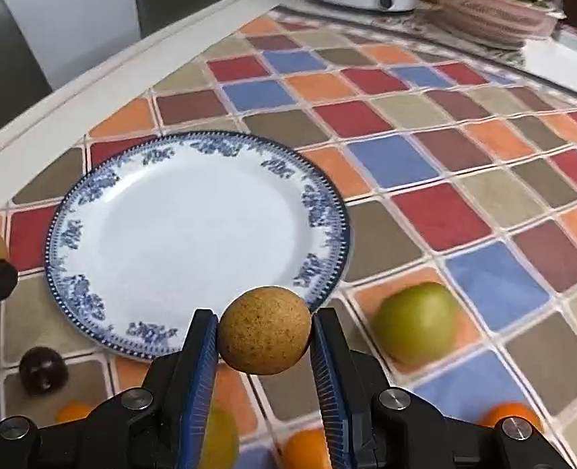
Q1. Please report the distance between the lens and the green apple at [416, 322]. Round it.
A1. 21cm, roughly.

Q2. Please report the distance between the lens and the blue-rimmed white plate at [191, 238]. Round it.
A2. 29cm, roughly.

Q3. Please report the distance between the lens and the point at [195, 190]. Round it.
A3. 32cm, roughly.

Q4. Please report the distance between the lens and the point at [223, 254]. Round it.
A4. 28cm, roughly.

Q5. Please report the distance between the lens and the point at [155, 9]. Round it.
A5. 74cm, roughly.

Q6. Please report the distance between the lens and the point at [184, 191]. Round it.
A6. 32cm, roughly.

